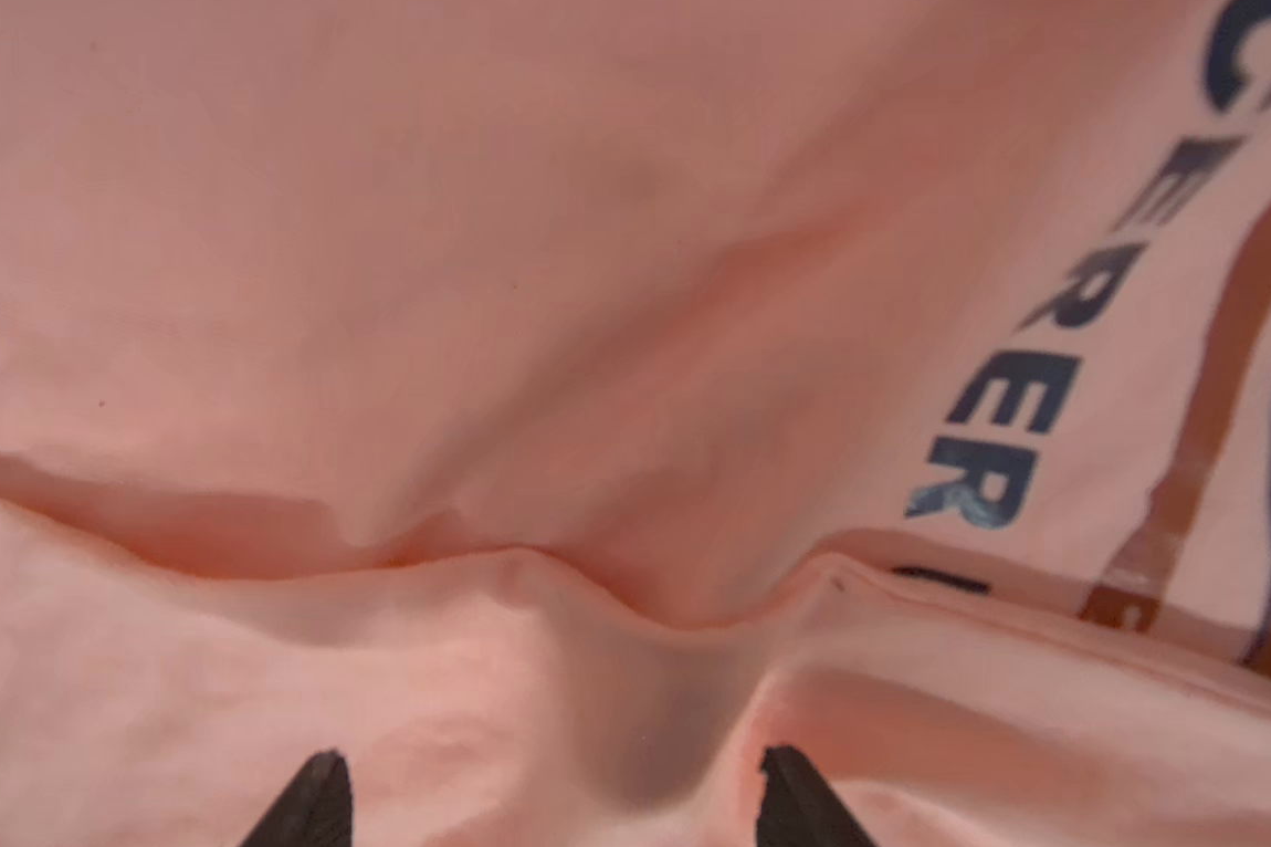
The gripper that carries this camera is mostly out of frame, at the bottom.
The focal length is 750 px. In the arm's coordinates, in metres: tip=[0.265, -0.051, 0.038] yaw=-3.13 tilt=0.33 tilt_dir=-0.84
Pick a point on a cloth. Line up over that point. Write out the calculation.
Cloth: pixel (463, 208)
Where the gripper would land: (586, 684)
Offset right in the picture ≈ -0.018 m
Offset up in the picture ≈ 0.069 m
Picture right, in the arm's axes = (cos(yaw), sin(yaw)) = (cos(-3.13), sin(-3.13)) = (-1.000, -0.012)
Picture up, in the arm's axes = (-sin(yaw), cos(yaw)) = (0.012, -1.000)
Move = offset right * picture right + offset up * picture up = -0.018 * (-1.000, -0.012) + 0.069 * (0.012, -1.000) = (0.019, -0.069) m
Goal = tip + move = (0.265, -0.051) + (0.019, -0.069) = (0.284, -0.120) m
Length of the move = sqrt(0.019^2 + (-0.069)^2) = 0.072 m
Lined up already (within 0.02 m)? 0.072 >= 0.02, so no
